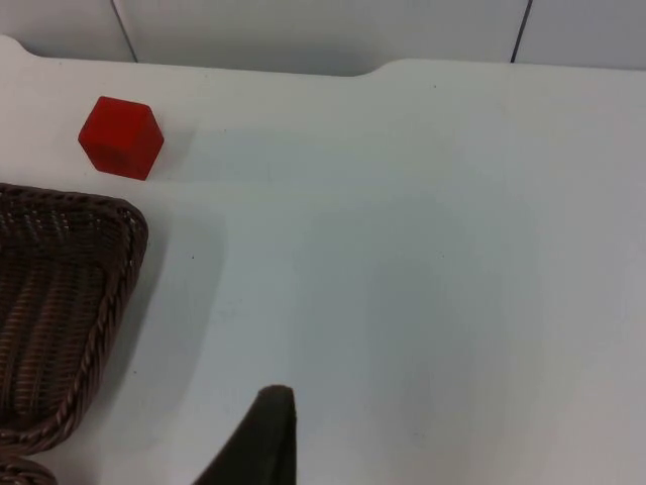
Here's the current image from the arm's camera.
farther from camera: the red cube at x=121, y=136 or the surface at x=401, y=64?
The surface at x=401, y=64.

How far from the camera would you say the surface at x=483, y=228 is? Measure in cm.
52.5 centimeters.

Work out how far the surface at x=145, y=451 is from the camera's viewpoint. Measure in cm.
45.1 centimeters.

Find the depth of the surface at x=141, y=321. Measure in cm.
50.0 centimeters.

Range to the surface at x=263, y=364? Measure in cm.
47.7 centimeters.

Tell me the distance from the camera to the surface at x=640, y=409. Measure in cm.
44.7 centimeters.

